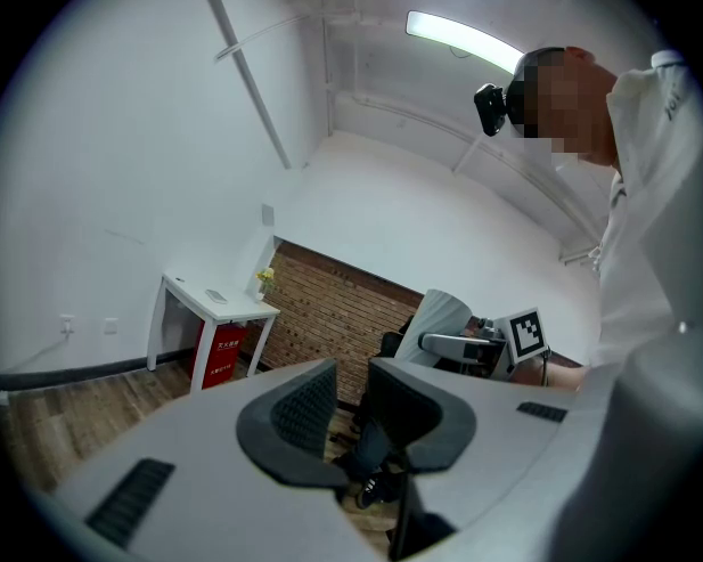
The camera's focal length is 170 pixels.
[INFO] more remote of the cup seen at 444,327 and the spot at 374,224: spot at 374,224
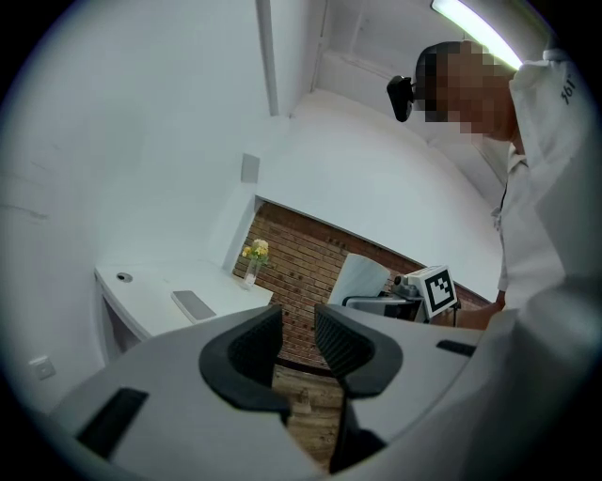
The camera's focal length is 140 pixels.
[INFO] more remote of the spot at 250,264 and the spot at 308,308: spot at 308,308
